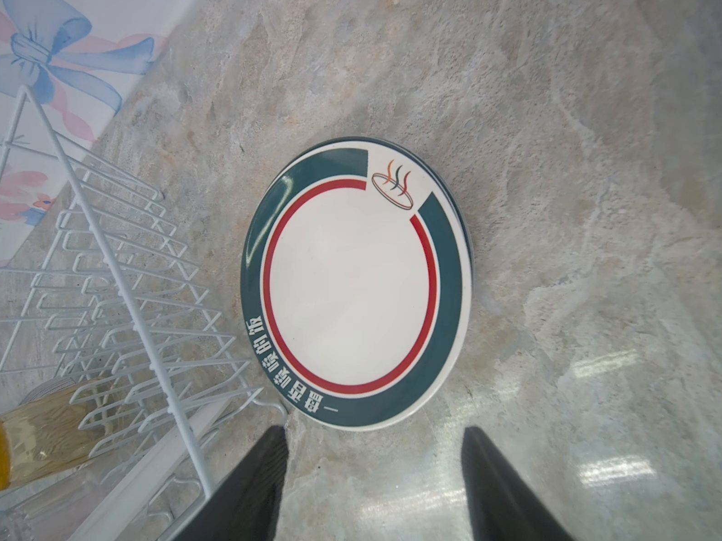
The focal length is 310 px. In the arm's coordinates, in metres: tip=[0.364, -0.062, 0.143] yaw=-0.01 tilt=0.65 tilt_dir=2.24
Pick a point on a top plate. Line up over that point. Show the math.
Top plate: pixel (358, 258)
Where the gripper would land: (439, 365)
Gap right in the picture ≈ -0.065 m
Gap up in the picture ≈ 0.061 m
Picture right, in the arm's axes = (cos(yaw), sin(yaw)) = (cos(-0.01), sin(-0.01)) = (1.000, -0.010)
Picture up, in the arm's axes = (-sin(yaw), cos(yaw)) = (0.010, 1.000)
Move = gap right × picture right + gap up × picture up = -0.065 × (1.000, -0.010) + 0.061 × (0.010, 1.000) = (-0.064, 0.062) m
Goal = tip + move = (0.364, -0.062) + (-0.064, 0.062) = (0.300, 0.000) m
Distance to move = √((-0.064)² + 0.062²) = 0.089 m
Lined up before moving (within 0.02 m)? 0.089 ≥ 0.02, so no
